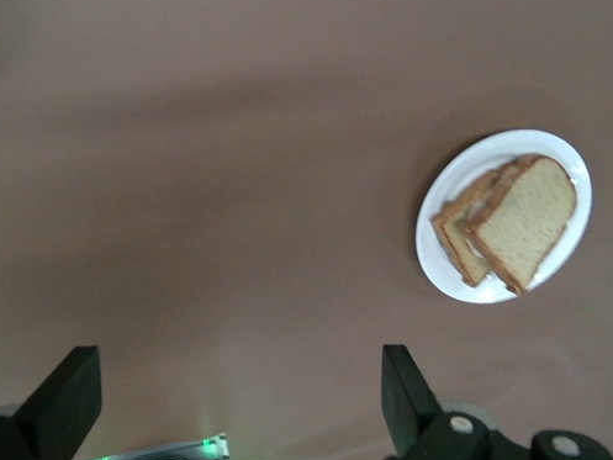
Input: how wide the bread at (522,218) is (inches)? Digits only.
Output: 5.3
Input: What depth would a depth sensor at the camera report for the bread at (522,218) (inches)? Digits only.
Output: 20.5
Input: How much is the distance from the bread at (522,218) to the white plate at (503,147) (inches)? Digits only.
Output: 3.2
